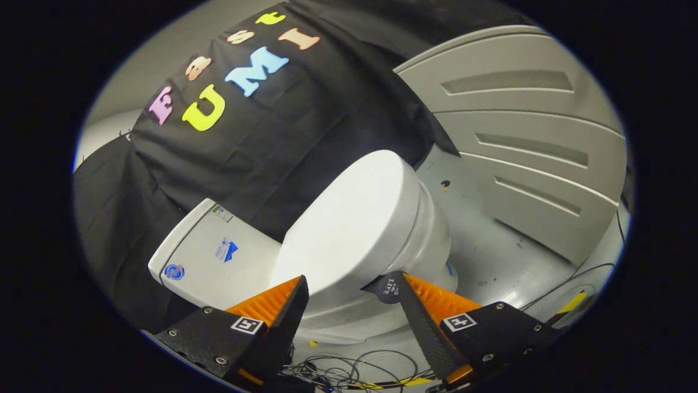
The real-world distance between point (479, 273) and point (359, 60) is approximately 140.2 centimetres.
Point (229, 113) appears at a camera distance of 91.4 centimetres.
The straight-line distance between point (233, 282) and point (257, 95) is 112.6 centimetres.
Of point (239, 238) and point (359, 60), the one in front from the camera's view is point (239, 238).
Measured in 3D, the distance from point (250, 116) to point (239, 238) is 87.6 centimetres.
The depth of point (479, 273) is 42.4 centimetres.
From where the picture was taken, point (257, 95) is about 91.6 centimetres away.
